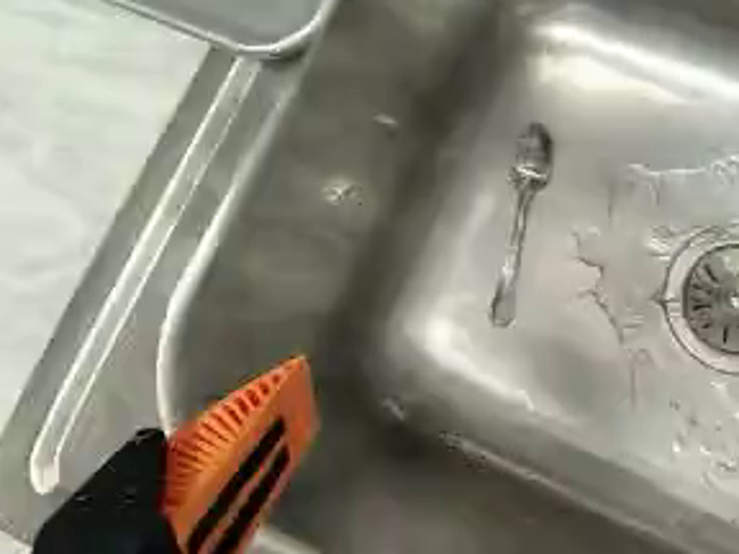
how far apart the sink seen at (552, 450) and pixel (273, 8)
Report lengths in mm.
341 mm.
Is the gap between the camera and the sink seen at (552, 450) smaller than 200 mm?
No.
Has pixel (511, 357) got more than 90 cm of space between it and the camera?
No.
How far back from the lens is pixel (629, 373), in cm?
43.4 cm.
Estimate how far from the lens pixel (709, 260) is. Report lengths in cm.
42.1 cm.
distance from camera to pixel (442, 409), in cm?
47.4 cm.
